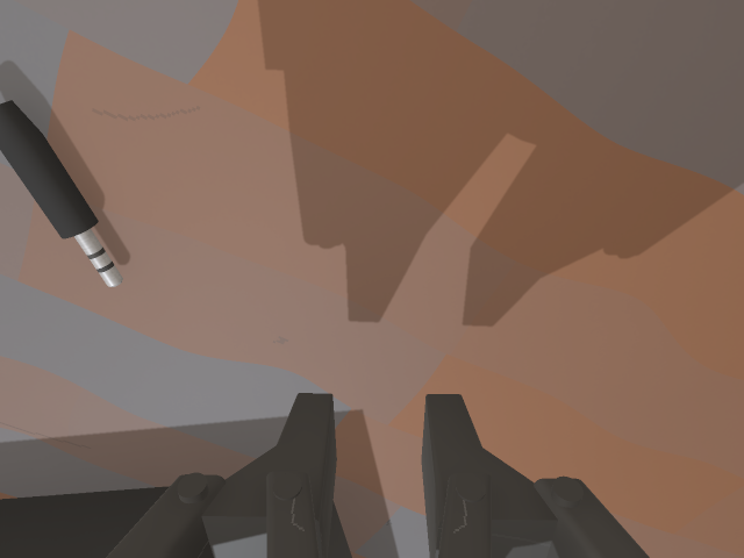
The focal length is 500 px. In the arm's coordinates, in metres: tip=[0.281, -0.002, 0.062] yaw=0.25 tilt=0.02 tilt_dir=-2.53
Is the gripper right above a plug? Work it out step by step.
Plug: at (51, 186)
Spot straight below the gripper: (381, 359)
Offset right in the image ≈ -0.064 m
Offset up in the image ≈ 0.047 m
Image right, in the arm's axes = (cos(yaw), sin(yaw)) = (cos(0.25), sin(0.25)) = (0.969, 0.247)
Image up, in the arm's axes = (-sin(yaw), cos(yaw)) = (-0.247, 0.969)
Move = offset right × image right + offset up × image up = -0.064 × (0.969, 0.247) + 0.047 × (-0.247, 0.969) = (-0.074, 0.030) m
Goal = tip + move = (0.281, -0.002) + (-0.074, 0.030) = (0.207, 0.028) m
Length of the move = √((-0.074)² + 0.030²) = 0.080 m
Lined up (within 0.02 m)? 0.080 ≥ 0.02, so no
